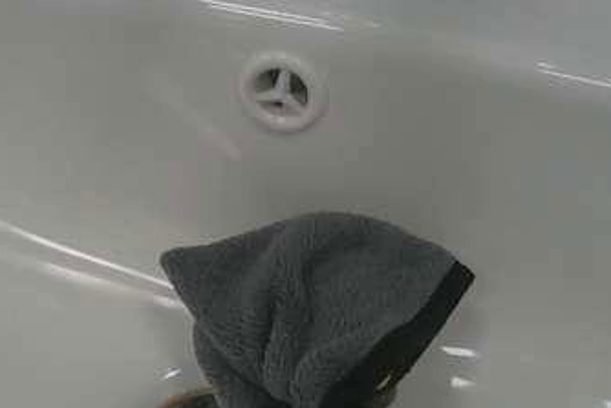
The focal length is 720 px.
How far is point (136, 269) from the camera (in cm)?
28.0
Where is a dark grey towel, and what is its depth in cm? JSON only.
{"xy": [315, 304], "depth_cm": 20.3}
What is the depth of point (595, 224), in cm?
22.5
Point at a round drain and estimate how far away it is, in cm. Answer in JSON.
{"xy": [282, 94], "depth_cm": 22.4}
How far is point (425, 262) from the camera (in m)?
0.210
